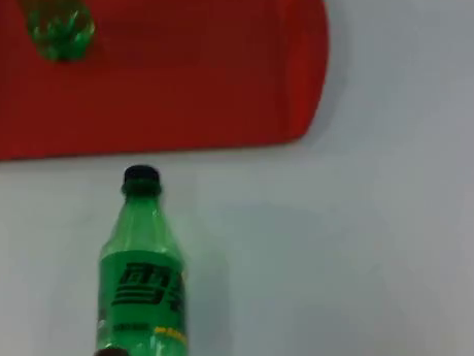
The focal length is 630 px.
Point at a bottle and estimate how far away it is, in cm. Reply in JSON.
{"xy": [142, 266], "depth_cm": 41.3}
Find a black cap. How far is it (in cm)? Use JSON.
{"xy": [140, 179], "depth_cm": 47.0}
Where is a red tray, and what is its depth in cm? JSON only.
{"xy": [206, 56], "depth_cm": 58.3}
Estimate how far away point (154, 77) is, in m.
0.578
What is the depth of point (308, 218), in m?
0.480
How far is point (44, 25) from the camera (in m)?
0.569
